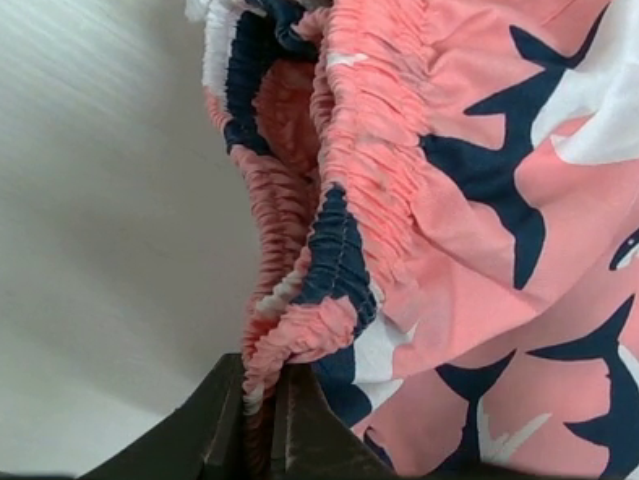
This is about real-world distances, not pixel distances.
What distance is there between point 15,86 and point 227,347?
0.133m

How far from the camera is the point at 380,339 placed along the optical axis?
17.3 centimetres

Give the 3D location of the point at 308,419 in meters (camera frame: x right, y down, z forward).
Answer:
(-0.002, 0.029, 0.098)

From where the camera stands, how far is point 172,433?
0.091 meters

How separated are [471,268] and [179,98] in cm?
11.8

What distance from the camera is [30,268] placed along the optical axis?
0.774 ft

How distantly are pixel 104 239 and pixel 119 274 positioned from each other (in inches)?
0.64

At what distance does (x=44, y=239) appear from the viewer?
0.765 feet

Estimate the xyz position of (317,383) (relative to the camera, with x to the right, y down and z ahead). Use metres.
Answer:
(-0.001, 0.028, 0.119)

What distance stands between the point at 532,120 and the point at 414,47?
0.045 m

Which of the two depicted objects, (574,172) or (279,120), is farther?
(574,172)

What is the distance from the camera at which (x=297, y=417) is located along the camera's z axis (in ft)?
0.326

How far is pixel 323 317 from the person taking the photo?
12.9cm

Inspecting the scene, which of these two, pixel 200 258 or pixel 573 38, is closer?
pixel 573 38

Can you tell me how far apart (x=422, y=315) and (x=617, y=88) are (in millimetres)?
97

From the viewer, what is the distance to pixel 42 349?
251 millimetres

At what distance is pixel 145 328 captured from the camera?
0.259 m

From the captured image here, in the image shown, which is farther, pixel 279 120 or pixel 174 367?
pixel 174 367

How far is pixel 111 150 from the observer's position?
22.7cm

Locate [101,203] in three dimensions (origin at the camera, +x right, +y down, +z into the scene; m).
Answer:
(-0.082, -0.014, 0.234)

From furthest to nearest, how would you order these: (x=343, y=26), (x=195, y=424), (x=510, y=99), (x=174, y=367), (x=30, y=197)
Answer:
(x=174, y=367)
(x=30, y=197)
(x=510, y=99)
(x=343, y=26)
(x=195, y=424)

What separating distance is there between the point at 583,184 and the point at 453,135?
0.173ft

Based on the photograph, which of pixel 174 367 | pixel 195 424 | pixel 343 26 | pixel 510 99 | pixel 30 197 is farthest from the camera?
pixel 174 367
